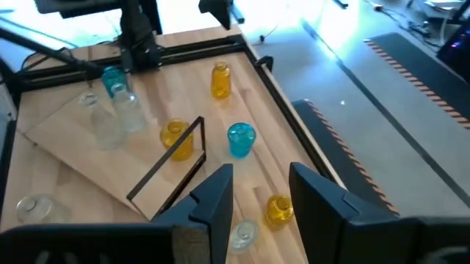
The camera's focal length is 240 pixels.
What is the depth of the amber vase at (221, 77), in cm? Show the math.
Actual size ≈ 11.3 cm
Endpoints: (221, 61), (221, 98)
Size in the image = 98 - 61 = 37 px
Distance = focal length * actual size / size in the image = 240 * 11.3 / 37 = 73.3 cm
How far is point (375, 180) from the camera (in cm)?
159.9
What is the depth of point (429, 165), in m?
1.70
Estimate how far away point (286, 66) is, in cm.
222.3
